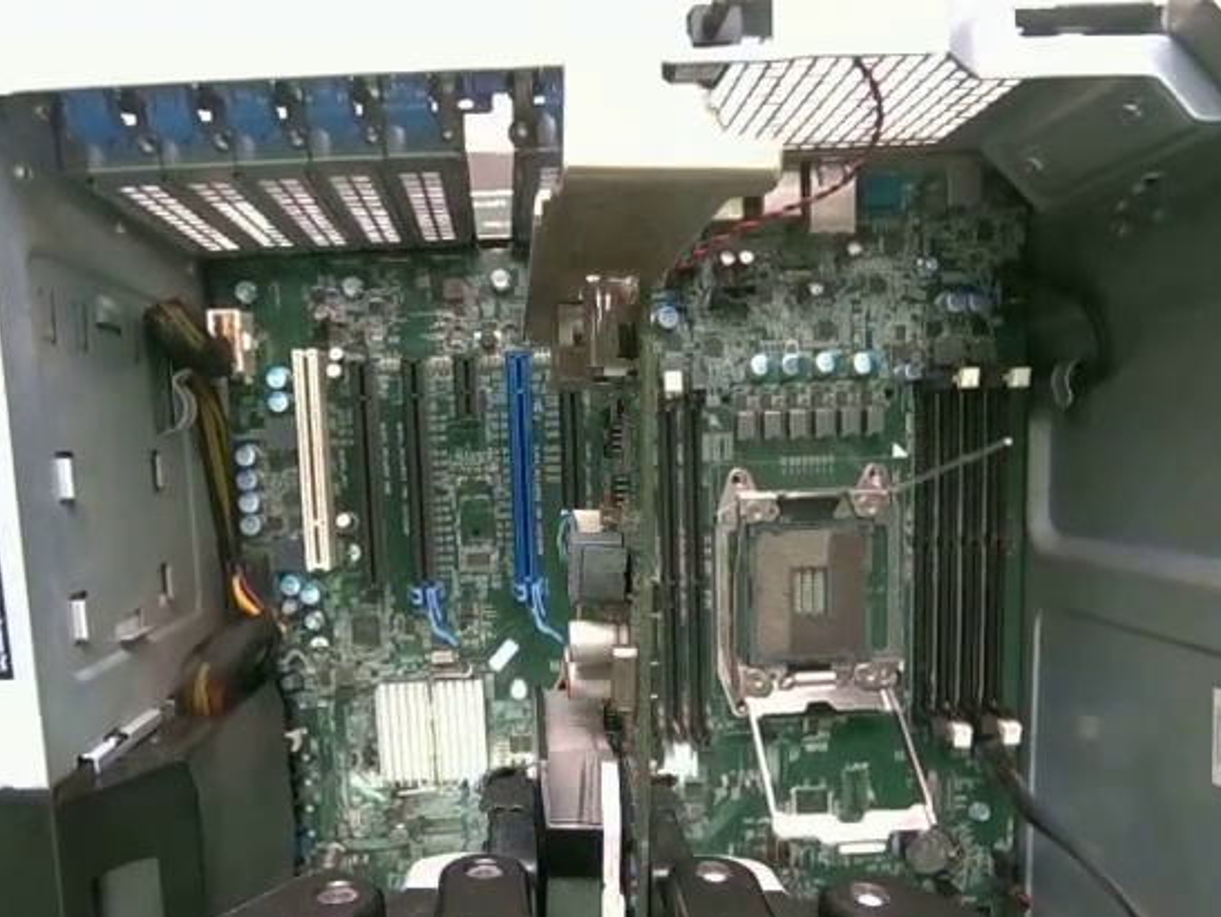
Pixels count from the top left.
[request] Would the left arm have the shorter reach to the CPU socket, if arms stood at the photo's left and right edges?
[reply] no
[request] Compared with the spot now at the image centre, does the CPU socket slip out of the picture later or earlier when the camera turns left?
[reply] earlier
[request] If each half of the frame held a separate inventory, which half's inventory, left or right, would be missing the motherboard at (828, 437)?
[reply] left
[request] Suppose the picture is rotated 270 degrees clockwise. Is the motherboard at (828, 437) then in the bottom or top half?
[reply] top
